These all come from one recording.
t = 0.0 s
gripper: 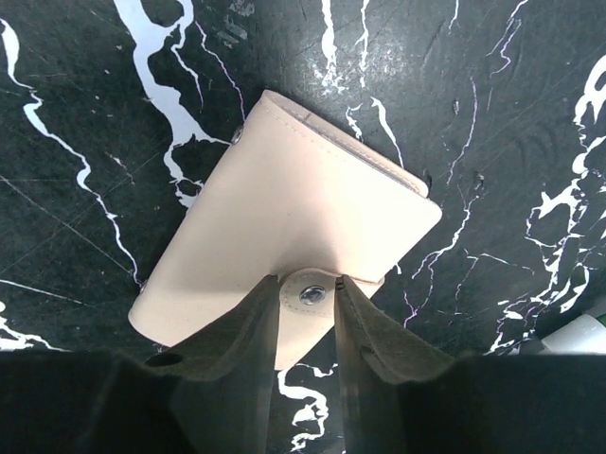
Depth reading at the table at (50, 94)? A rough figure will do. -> ~120 mm
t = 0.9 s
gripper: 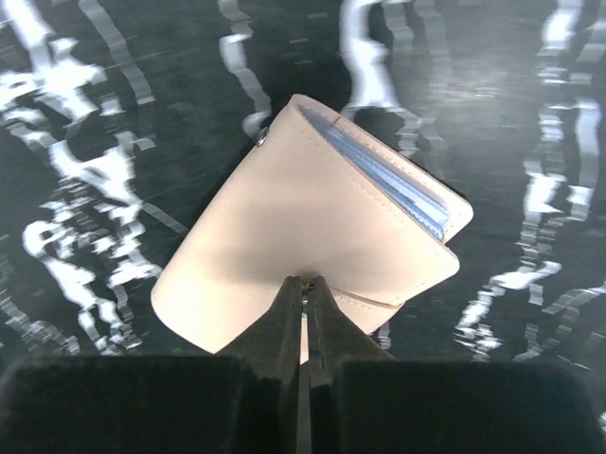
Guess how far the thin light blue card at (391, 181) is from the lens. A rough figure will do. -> ~132 mm
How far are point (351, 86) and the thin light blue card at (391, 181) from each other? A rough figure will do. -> ~32 mm
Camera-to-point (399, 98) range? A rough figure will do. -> ~125 mm
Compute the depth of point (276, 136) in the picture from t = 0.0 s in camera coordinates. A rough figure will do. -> ~122 mm
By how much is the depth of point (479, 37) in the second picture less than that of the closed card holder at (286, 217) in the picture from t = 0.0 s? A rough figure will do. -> 26 mm
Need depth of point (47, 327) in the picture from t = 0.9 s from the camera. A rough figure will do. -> ~217 mm
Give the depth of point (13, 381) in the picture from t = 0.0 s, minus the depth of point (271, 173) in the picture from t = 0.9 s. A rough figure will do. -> -106 mm
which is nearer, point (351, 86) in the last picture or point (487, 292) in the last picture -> Point (351, 86) in the last picture
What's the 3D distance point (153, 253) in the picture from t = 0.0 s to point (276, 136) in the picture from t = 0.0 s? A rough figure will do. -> ~72 mm
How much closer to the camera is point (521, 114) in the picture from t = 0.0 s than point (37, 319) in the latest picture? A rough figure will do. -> 64 mm
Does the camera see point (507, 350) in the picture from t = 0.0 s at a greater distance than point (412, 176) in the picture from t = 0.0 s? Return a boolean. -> True
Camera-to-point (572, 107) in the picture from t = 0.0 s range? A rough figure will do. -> ~151 mm
